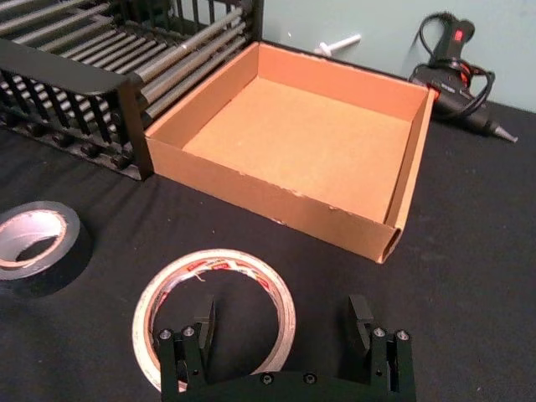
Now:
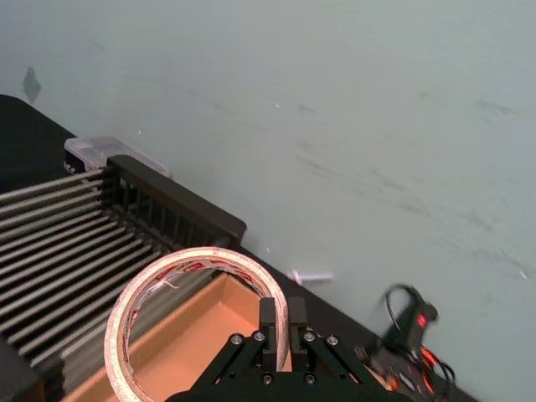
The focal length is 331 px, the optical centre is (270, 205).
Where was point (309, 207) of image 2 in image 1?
out of view
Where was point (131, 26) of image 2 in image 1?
out of view
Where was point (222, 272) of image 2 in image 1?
[253, 44]
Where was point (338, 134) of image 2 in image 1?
out of view
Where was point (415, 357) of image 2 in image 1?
[455, 64]
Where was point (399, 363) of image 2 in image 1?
[440, 74]
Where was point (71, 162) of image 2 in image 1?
out of view
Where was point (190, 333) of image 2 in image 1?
[239, 99]
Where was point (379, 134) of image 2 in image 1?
out of view
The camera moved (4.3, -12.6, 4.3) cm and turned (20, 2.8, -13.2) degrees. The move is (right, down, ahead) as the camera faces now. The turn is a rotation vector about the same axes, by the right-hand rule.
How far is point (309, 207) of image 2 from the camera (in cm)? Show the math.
Same point in image 1: out of view, so can't triangulate
Depth ≈ 42.1 cm
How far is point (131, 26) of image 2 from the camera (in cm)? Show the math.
Same point in image 1: out of view, so can't triangulate
Depth ≈ 50.2 cm
